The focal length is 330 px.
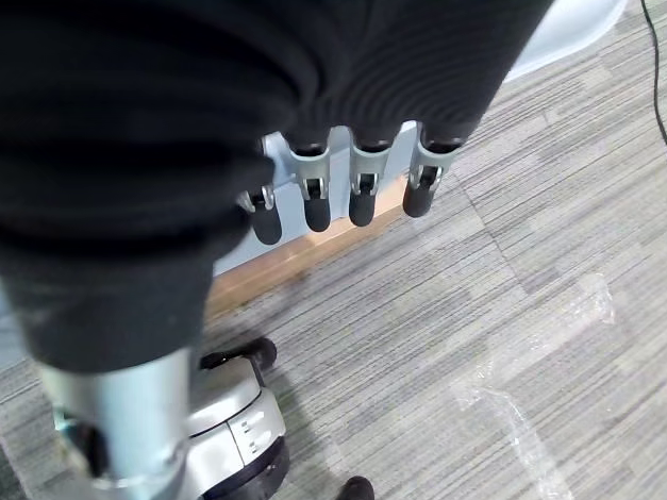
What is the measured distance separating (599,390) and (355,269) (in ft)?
1.63

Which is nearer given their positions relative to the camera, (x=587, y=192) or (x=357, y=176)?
(x=357, y=176)

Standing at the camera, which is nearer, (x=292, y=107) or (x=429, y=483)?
(x=292, y=107)

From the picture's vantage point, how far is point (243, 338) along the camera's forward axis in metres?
0.57

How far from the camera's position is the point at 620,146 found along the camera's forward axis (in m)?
0.72

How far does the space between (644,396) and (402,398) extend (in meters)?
0.46

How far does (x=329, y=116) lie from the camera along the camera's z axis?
9.3 centimetres

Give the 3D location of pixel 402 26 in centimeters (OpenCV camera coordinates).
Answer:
(1.3, -4.1, 6.5)

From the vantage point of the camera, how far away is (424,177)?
0.15 metres

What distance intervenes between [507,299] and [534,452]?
0.887 ft

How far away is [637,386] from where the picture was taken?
636 mm

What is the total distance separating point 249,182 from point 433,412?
628mm

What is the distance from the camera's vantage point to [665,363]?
655 mm

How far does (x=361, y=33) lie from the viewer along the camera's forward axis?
6.5 cm

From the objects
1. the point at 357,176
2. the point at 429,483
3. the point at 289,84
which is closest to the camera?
the point at 289,84

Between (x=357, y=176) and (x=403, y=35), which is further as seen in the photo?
(x=357, y=176)

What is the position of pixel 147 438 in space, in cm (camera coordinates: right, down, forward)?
(-7.0, 7.1, 12.0)

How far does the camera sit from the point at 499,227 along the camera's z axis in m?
0.67

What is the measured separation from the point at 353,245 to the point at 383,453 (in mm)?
367

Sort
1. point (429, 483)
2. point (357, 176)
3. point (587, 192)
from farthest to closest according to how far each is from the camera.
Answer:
point (587, 192), point (429, 483), point (357, 176)

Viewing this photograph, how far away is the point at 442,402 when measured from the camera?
59.3cm

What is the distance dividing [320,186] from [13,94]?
0.438ft

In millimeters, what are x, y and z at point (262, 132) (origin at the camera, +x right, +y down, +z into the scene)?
(-14, -23, 68)
